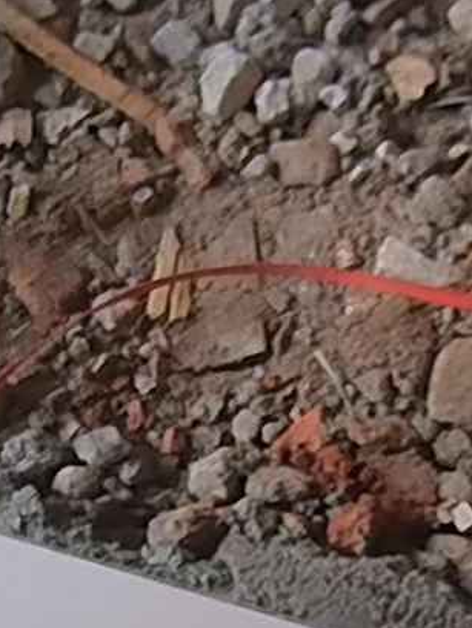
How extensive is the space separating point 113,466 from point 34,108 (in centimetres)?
27.3

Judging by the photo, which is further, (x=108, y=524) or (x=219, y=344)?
(x=219, y=344)

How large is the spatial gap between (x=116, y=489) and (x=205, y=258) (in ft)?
0.539

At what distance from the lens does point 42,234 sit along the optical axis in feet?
1.830

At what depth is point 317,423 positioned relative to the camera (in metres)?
0.496

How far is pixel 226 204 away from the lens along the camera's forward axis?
577mm

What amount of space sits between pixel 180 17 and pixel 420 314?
11.36 inches

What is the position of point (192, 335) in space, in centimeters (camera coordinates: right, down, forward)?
(-2.7, 1.4, 53.8)

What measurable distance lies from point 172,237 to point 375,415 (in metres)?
0.179

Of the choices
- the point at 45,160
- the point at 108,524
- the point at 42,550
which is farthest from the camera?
the point at 45,160

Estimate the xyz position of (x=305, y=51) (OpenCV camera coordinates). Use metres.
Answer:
(0.048, -0.180, 0.612)

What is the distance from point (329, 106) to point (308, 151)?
4.5 cm

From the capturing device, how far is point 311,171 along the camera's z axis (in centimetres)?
56.7

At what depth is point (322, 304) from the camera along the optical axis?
0.524 metres

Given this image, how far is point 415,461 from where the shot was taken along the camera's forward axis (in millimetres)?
485

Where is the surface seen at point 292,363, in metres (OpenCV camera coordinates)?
(0.034, 0.030, 0.514)

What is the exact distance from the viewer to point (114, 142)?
59.2cm

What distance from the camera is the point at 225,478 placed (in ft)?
1.563

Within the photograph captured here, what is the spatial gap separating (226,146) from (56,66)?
0.136m

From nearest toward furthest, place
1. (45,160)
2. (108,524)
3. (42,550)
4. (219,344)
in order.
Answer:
(42,550) < (108,524) < (219,344) < (45,160)

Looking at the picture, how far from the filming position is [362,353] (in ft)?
1.660

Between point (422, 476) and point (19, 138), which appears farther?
point (19, 138)
